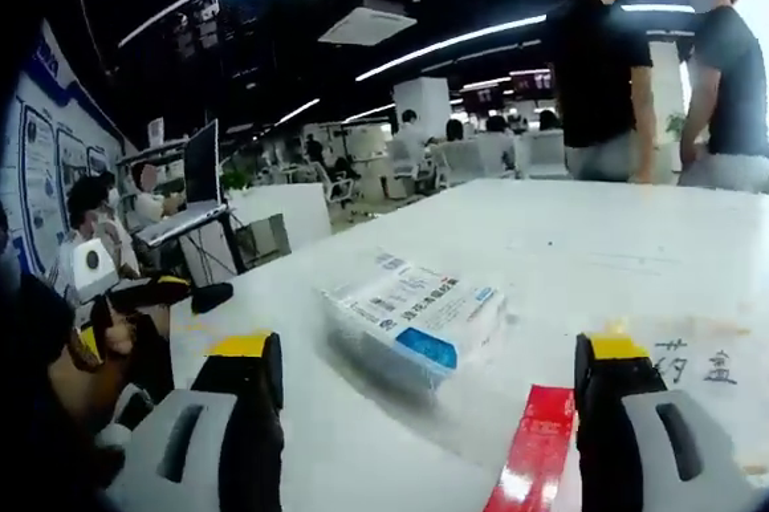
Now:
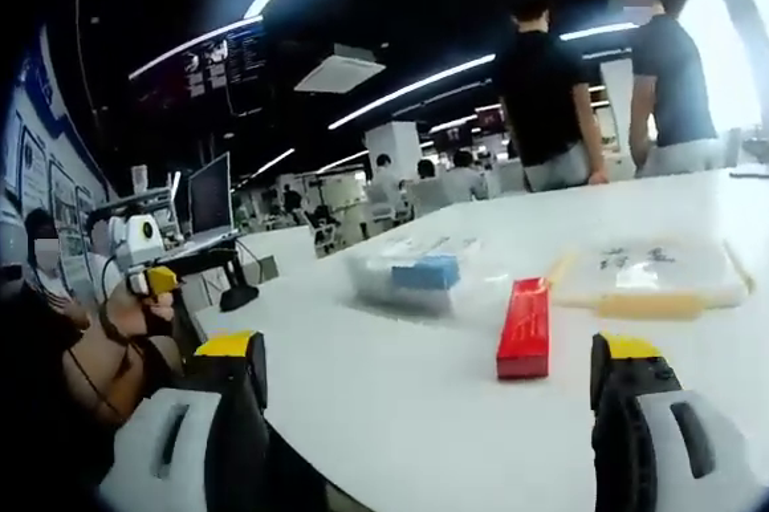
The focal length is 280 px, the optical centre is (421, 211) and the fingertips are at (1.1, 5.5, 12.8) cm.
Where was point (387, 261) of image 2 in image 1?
[360, 321]
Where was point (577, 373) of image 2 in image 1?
out of view
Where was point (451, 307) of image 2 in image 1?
[438, 405]
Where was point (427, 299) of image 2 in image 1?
[407, 384]
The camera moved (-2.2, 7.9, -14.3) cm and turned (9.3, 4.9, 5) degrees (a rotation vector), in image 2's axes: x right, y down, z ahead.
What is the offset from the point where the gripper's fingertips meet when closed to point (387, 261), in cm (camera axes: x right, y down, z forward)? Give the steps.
Match in image 1: (360, 321)
Lens distortion: small
Corrected for the turn = (360, 321) rotated by (-9.3, -4.9, -5) degrees = (341, 388)
Shift in y = 388 - 261 = 127 px
Pixels from centre = 388 - 211 = 177 px
Depth = (focal length * move down - pixels from centre * move ahead) / shift = (280 * 7.9 - 177 * (-14.3)) / 127 = (2212 - (-2531.1)) / 127 = 4743.1 / 127 = 37.3 cm
Right of the camera ≈ -4.6 cm
Down from the camera ≈ 6.9 cm
From the fingertips = (right, down, depth) - fingertips = (-4.6, 6.9, 37.3) - (1.1, 5.5, 12.8) = (-5.7, 1.4, 24.5) cm
Is that point where the fingertips would close? no
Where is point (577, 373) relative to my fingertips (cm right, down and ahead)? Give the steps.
Match in image 1: out of view, so can't triangulate
Depth ≈ 16.3 cm
Right of the camera ≈ 11.8 cm
Down from the camera ≈ 12.4 cm
From the fingertips = (right, down, depth) - fingertips = (11.8, 12.4, 16.3) - (1.1, 5.5, 12.8) = (10.7, 6.9, 3.5) cm
Is that point where the fingertips would close? no
